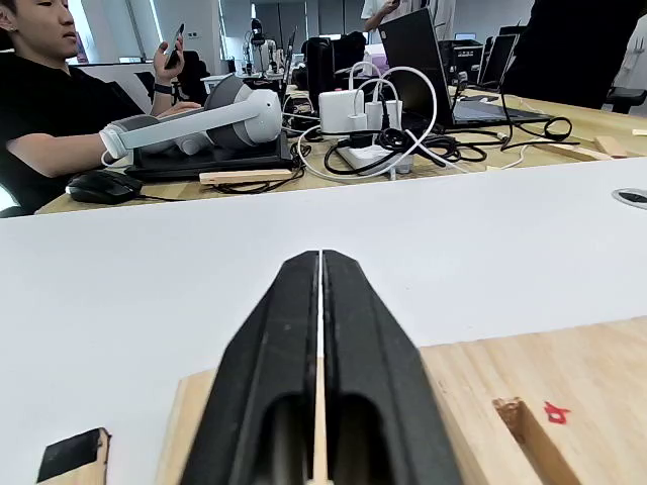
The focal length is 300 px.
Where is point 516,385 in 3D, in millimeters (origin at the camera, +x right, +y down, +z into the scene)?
(84, 58, 133)

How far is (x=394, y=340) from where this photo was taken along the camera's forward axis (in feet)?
0.199

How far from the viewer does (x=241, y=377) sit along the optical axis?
0.182ft

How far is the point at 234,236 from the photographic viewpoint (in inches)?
12.51

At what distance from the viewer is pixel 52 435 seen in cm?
15.3

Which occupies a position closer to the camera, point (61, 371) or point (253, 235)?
point (61, 371)

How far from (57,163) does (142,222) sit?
1.720 ft

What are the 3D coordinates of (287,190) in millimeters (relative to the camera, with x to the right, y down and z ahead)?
(-50, -88, 446)

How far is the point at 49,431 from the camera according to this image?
0.155 meters

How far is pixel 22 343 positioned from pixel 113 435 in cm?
12.2

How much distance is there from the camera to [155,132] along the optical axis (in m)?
0.483

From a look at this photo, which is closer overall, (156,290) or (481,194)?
(156,290)

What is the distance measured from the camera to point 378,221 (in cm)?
32.6

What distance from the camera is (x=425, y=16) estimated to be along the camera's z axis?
62.3cm

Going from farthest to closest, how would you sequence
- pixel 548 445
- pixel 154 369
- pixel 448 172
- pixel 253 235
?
pixel 448 172
pixel 253 235
pixel 154 369
pixel 548 445

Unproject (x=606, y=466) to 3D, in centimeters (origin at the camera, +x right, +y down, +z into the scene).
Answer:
(9.8, 7.5, 10.4)

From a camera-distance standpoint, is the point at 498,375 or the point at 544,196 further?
the point at 544,196

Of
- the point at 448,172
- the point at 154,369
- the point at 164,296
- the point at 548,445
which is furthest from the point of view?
the point at 448,172

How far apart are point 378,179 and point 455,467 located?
43.3cm

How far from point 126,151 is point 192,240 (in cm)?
29.7

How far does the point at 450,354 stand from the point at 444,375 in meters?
0.013

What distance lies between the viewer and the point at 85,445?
0.134 m

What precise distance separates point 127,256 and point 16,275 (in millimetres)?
98
